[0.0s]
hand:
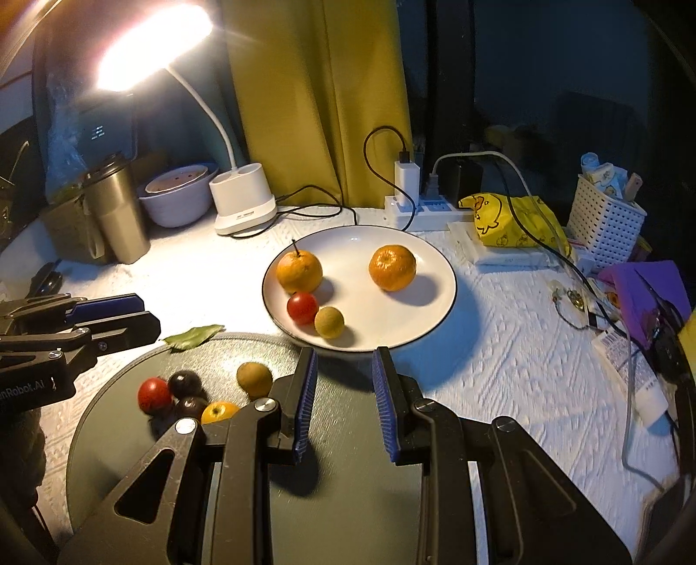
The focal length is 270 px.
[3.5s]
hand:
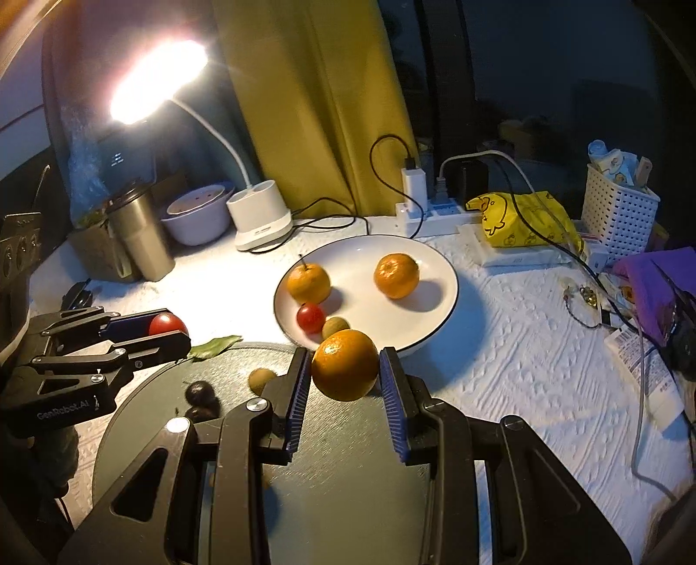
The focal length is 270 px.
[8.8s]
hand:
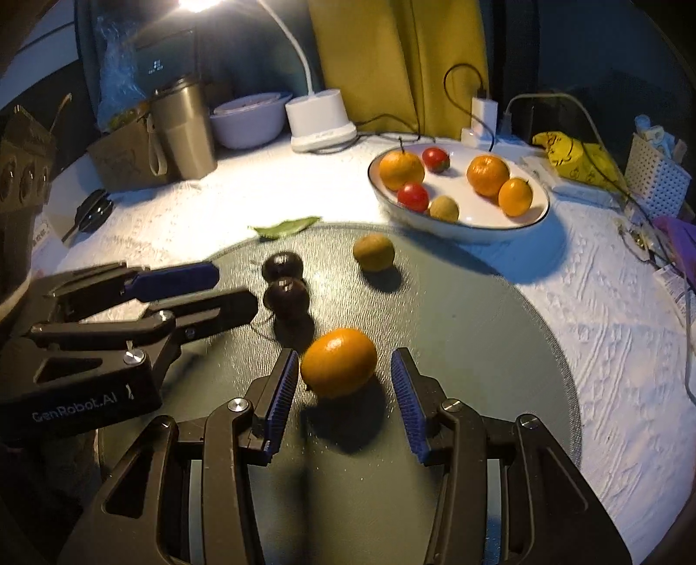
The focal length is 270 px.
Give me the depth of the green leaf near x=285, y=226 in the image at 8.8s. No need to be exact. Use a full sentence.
Looking through the camera, the green leaf near x=285, y=226 in the image at 8.8s is about 9 in away.
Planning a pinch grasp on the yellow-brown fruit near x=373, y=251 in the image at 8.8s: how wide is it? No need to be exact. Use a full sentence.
The yellow-brown fruit near x=373, y=251 in the image at 8.8s is roughly 1 in across.
